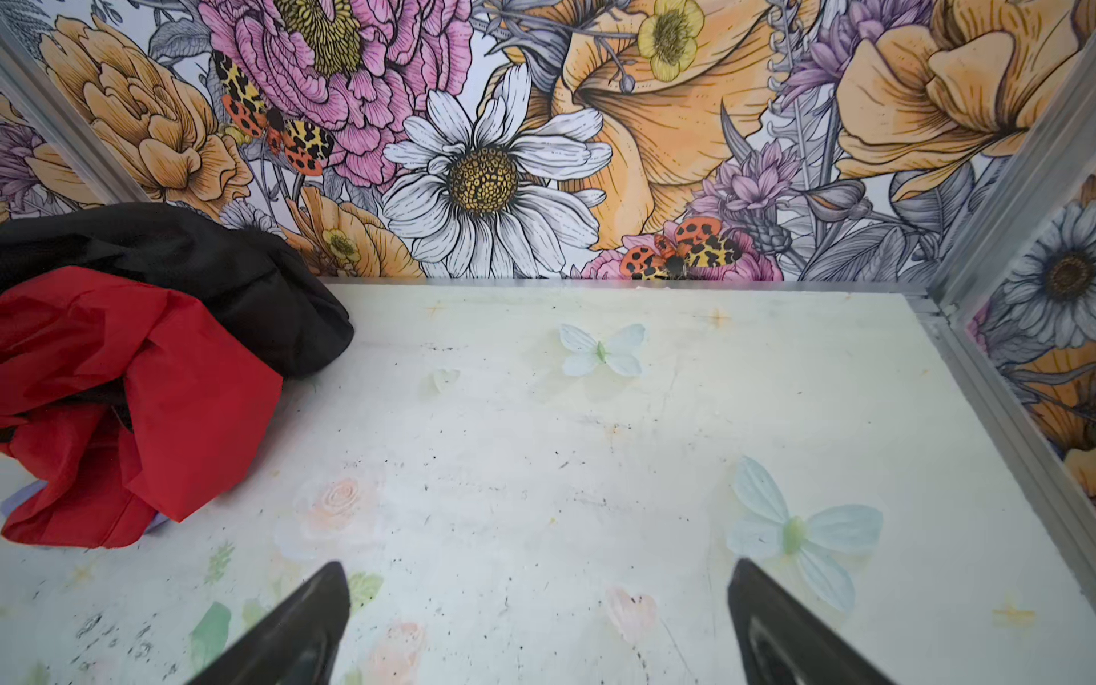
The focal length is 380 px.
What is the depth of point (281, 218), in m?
0.637
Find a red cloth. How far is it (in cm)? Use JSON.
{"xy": [89, 326], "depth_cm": 29.8}
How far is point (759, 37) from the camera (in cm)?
35.3
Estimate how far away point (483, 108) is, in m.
0.447
